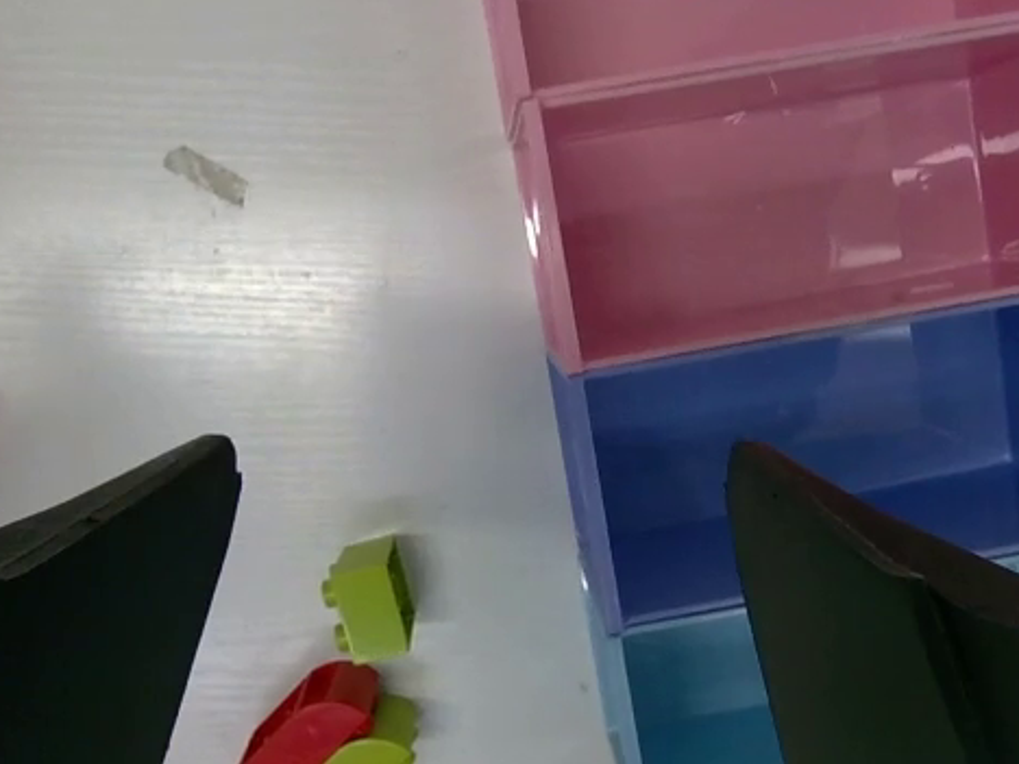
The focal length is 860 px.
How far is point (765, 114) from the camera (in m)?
0.298
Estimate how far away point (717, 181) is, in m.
0.300
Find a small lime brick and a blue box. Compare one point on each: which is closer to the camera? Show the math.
Small lime brick: pixel (369, 584), depth ≈ 27.8 cm
Blue box: pixel (993, 425), depth ≈ 31.2 cm
Comparison: 27.8 < 31.2
Closer: small lime brick
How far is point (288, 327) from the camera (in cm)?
30.0
